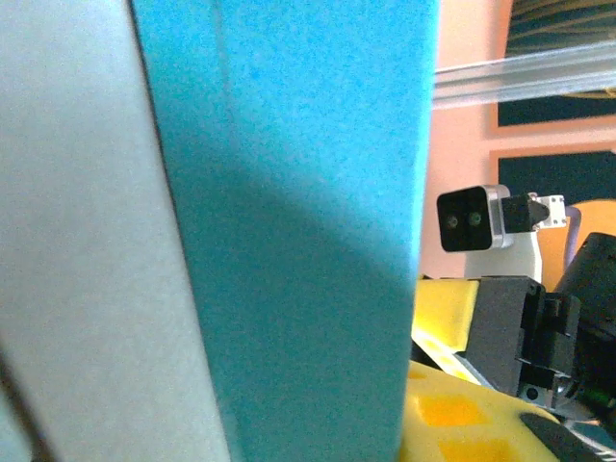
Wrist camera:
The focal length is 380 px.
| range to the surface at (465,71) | 51.0 cm |
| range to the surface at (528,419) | 6.1 cm |
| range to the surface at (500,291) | 17.7 cm |
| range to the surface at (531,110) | 50.8 cm |
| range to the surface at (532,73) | 48.7 cm |
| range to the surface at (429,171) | 55.9 cm |
